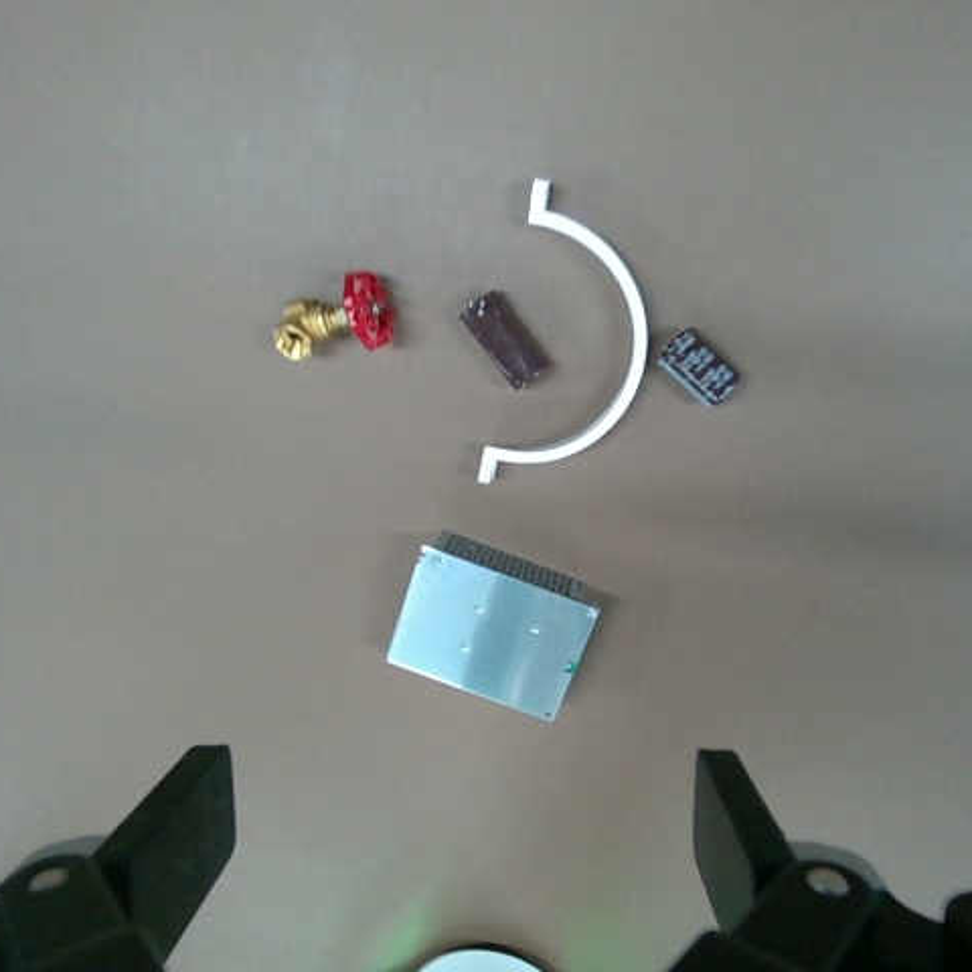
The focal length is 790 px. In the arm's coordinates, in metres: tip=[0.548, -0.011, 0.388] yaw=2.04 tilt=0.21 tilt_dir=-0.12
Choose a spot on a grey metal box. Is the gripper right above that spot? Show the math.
Grey metal box: at (495, 626)
Where the gripper would land: (564, 436)
Offset right in the image ≈ -0.048 m
Offset up in the image ≈ -0.132 m
Image right, in the arm's axes = (cos(yaw), sin(yaw)) = (cos(2.04), sin(2.04)) = (-0.452, 0.892)
Image up, in the arm's axes = (-sin(yaw), cos(yaw)) = (-0.892, -0.452)
Move = offset right × image right + offset up × image up = -0.048 × (-0.452, 0.892) + (-0.132) × (-0.892, -0.452) = (0.139, 0.017) m
Target = tip + move = (0.548, -0.011) + (0.139, 0.017) = (0.687, 0.006) m
Length of the move = √(0.139² + 0.017²) = 0.140 m
Lined up (within 0.02 m)? 0.140 ≥ 0.02, so no
